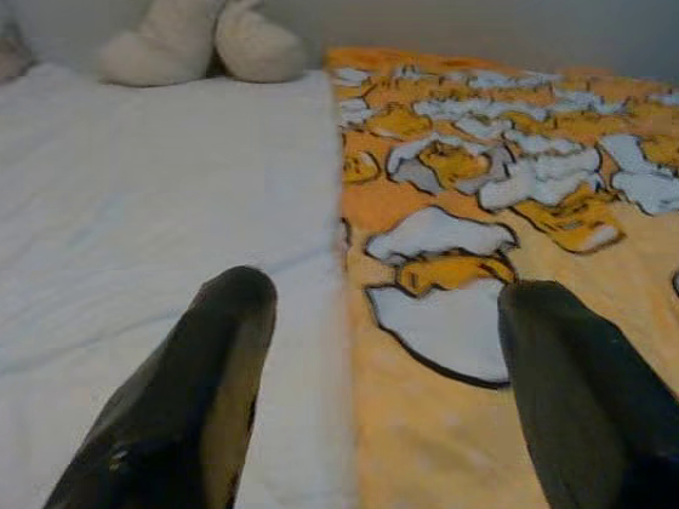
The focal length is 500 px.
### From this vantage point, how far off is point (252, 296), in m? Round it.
0.09 m

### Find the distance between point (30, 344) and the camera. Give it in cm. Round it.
37 cm

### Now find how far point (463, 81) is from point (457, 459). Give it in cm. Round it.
98 cm

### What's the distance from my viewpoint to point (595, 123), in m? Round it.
0.83 m

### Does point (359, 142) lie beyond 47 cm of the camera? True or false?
true

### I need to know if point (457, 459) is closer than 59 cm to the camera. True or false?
true

